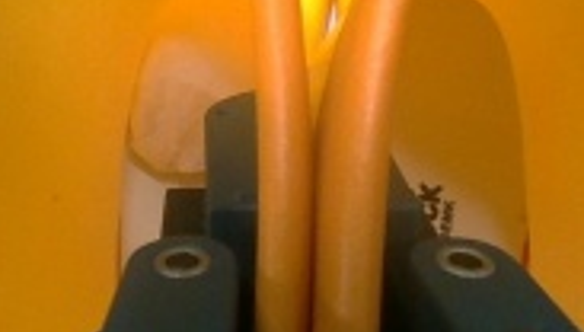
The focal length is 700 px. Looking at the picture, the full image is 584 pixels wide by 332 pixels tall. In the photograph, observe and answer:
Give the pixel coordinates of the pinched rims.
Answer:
[311, 189]

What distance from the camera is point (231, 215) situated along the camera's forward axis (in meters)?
0.08

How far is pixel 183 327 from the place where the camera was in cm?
6.4

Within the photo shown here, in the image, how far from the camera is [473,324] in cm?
6.6

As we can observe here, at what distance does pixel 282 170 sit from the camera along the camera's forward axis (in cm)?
7.7

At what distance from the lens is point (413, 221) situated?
8.3cm
